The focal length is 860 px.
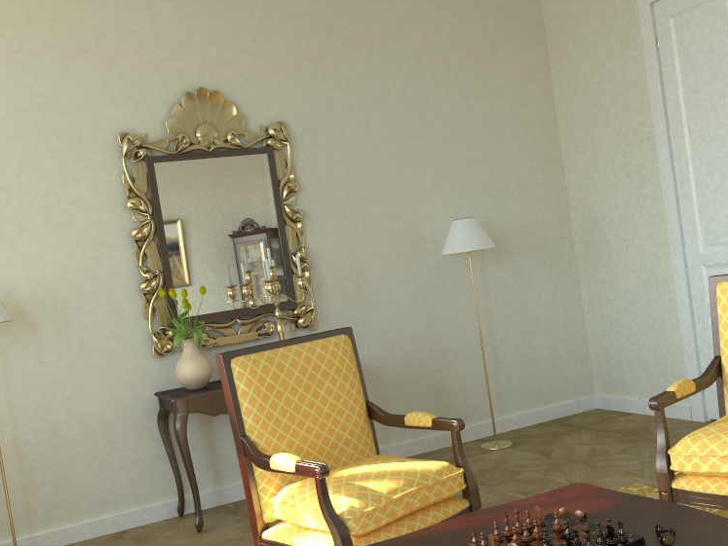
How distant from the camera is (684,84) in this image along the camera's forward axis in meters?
5.48

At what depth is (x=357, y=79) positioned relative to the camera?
588 centimetres

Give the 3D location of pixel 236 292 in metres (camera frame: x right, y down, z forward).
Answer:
(-0.80, 0.12, 5.38)

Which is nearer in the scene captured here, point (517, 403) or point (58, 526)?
point (58, 526)

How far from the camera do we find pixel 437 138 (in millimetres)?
6122

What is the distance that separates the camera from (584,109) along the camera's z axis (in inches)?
248

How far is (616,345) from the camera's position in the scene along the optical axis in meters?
6.32

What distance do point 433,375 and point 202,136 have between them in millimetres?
2244

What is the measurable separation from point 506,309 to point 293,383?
3.17m

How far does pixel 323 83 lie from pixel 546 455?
9.21 feet

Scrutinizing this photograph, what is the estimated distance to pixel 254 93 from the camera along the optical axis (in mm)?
5560

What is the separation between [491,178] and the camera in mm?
6298

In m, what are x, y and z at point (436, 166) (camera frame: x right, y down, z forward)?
(0.51, -0.74, 6.11)

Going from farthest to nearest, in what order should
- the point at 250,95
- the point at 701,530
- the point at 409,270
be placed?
the point at 409,270 → the point at 250,95 → the point at 701,530

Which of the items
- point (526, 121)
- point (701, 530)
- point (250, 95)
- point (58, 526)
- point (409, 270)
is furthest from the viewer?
point (526, 121)

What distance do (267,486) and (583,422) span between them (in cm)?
348

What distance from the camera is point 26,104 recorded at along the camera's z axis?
4.96m

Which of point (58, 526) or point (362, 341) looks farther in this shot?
point (362, 341)

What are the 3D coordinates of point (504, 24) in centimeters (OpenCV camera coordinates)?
(103, -181, 642)

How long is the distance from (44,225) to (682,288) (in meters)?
3.99

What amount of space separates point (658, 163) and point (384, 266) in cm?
192

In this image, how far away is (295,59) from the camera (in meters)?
5.69

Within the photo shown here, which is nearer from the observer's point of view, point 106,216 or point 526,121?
point 106,216
